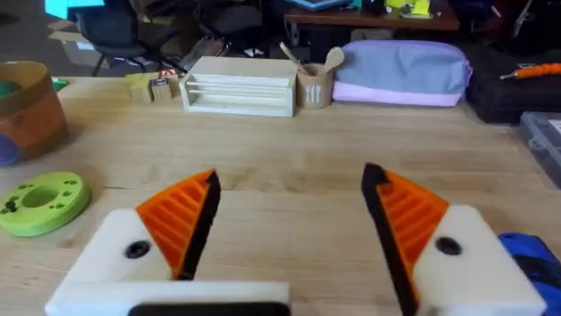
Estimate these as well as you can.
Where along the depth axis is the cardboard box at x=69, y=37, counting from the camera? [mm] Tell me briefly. I'd say 2527 millimeters.
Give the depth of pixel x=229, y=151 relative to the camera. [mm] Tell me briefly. 483 millimeters from the camera.
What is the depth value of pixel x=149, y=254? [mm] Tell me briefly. It's about 117 millimeters away.
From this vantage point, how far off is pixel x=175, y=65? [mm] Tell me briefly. Looks like 2401 millimeters.
